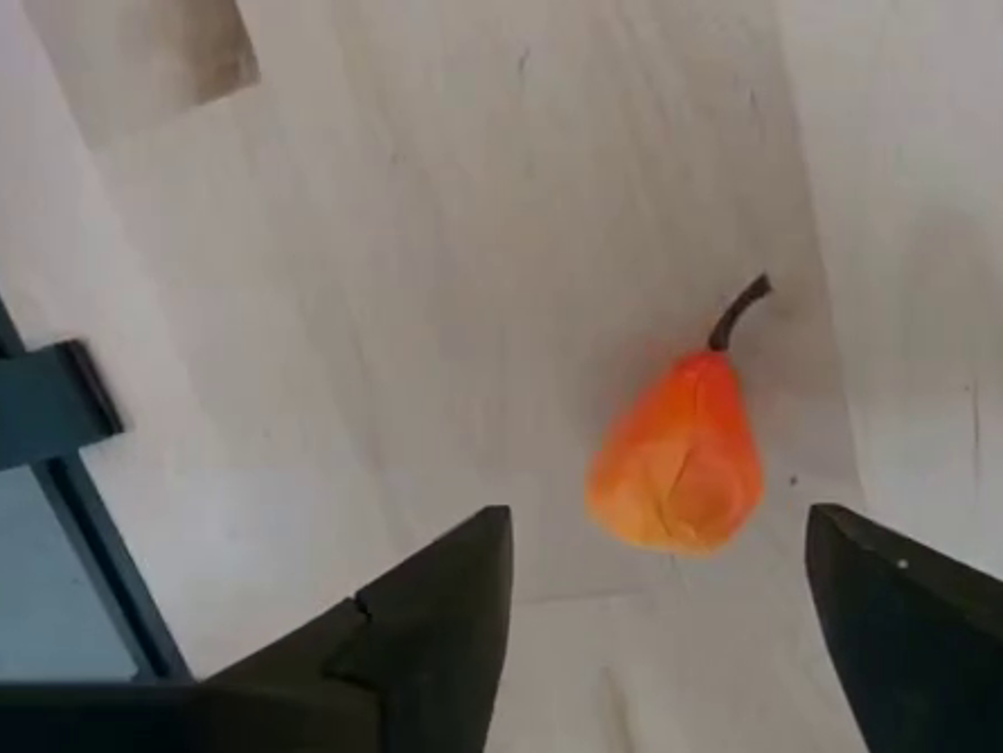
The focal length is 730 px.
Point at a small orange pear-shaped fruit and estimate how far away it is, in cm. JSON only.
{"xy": [679, 463], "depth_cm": 12.2}
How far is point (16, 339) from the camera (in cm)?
17.9
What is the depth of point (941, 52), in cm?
11.2
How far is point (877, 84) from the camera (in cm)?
11.6
